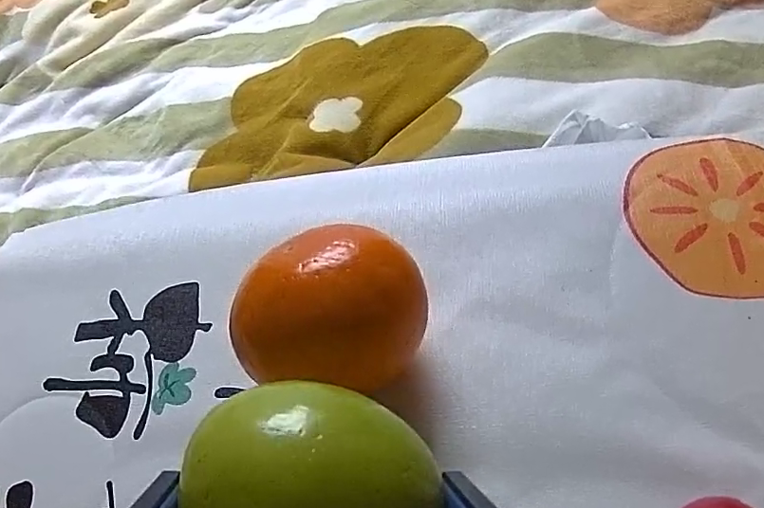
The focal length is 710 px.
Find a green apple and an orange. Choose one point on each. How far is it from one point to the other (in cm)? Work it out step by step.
Green apple: pixel (310, 504), depth ≈ 11.3 cm
Orange: pixel (328, 302), depth ≈ 20.8 cm
Offset in the image plane ≈ 3.6 cm
Depth offset = 20.8 − 11.3 = 9.5 cm
Total distance = √(offset in the image plane² + depth offset²) = √(3.6² + 9.5²) = 10.2 cm
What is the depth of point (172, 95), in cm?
75.9
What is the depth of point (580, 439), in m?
0.204
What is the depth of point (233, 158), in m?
0.666
